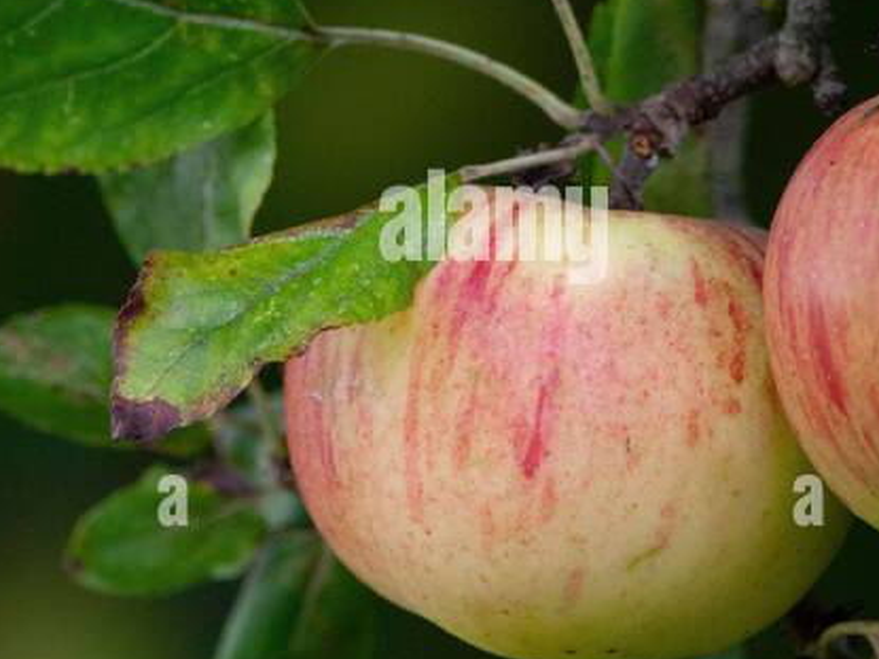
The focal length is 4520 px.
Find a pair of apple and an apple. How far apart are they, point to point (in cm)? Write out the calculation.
Pair of apple: pixel (808, 373), depth ≈ 56.2 cm
Apple: pixel (566, 452), depth ≈ 57.2 cm
Difference in the image plane ≈ 3.1 cm
Depth difference = 57.2 − 56.2 = 1.0 cm
Total distance = √(difference in the image plane² + depth difference²) = √(3.1² + 1.0²) = 3.3 cm
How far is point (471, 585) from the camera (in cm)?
58.0
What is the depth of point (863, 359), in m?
0.553
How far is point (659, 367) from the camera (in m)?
0.578
